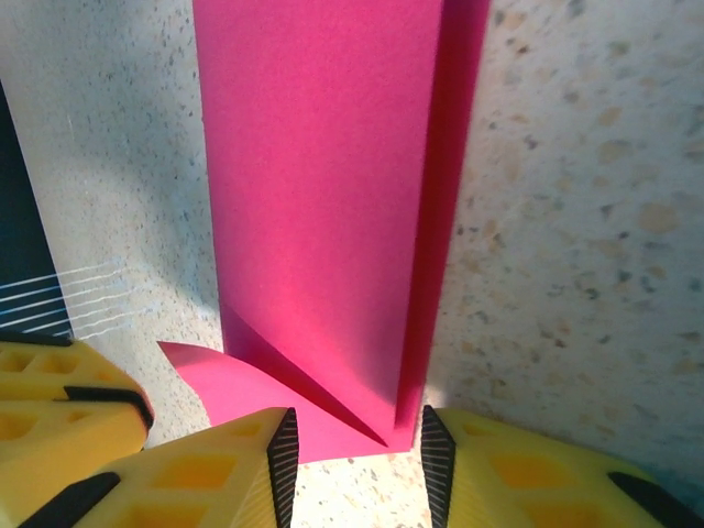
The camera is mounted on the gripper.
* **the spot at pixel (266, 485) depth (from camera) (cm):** 6.6
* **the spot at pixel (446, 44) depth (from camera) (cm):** 6.9
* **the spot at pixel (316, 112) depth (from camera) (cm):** 9.6
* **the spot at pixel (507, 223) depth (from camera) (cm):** 7.2
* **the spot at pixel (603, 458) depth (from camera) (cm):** 6.6
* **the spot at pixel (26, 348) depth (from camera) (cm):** 13.8
